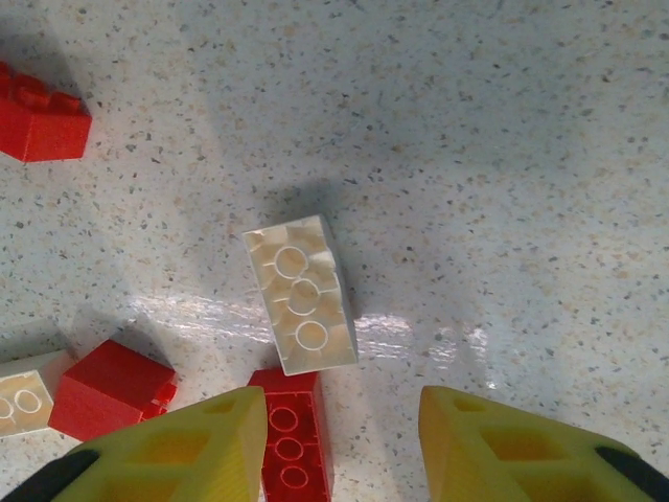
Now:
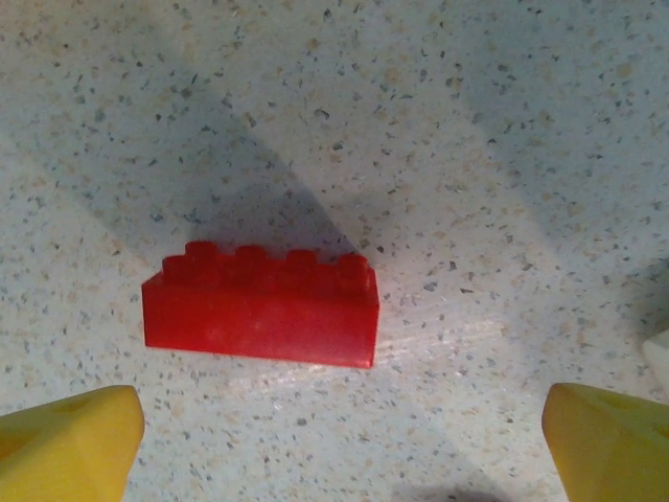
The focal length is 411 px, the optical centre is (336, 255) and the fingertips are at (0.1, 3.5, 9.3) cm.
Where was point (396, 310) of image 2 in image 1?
[104, 157]
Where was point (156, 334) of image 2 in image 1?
out of view
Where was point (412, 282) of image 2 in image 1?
[118, 139]
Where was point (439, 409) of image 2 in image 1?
[122, 251]
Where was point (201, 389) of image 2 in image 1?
out of view
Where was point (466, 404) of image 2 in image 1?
[142, 253]
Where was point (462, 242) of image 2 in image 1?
[158, 120]
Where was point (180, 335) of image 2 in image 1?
out of view
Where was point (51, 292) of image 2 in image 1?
out of view
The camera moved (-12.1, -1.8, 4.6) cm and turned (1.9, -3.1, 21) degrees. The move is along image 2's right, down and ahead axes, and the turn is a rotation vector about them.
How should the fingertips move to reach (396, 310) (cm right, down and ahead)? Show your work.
In image 1: (104, 157)
Lens distortion: small
Corrected for the turn = (104, 157) rotated by (-1.9, 3.1, -21) degrees = (117, 256)
Parallax in x = 117 - 396 = -279 px
Pixels from centre = 117 - 336 = -219 px
Depth = (focal length * move right - pixels from centre * move ahead) / parallax = (411 * (-12.1) - (-219) * 4.6) / (-279) = (-4973.1 - (-1007.4)) / (-279) = -3965.7 / (-279) = 14.2 cm
Right of the camera = (x - centre x) * depth / focal length = (396 - 336) * 14.2 / 411 = 2.1 cm
Down from the camera = (y - centre y) * depth / focal length = (310 - 255) * 14.2 / 411 = 1.9 cm
Offset = (right, down, depth) - fingertips = (2.1, 1.9, 14.2) - (0.1, 3.5, 9.3) = (2.0, -1.6, 4.9) cm
Between the fingers? no
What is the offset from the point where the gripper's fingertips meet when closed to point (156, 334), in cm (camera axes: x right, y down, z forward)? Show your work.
In image 1: out of view, so can't triangulate
Depth ~ 11.1 cm
Right of the camera = (x - centre x) * depth / focal length = (156 - 336) * 11.1 / 411 = -4.9 cm
Down from the camera = (y - centre y) * depth / focal length = (334 - 255) * 11.1 / 411 = 2.1 cm
Offset = (right, down, depth) - fingertips = (-4.9, 2.1, 11.1) - (0.1, 3.5, 9.3) = (-5.0, -1.4, 1.8) cm
Between the fingers? no
